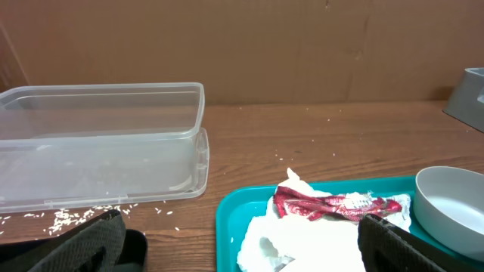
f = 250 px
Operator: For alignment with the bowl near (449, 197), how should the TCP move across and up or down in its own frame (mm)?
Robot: right by 278 millimetres, down by 145 millimetres
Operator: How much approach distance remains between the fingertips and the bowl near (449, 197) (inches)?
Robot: 7.4 inches
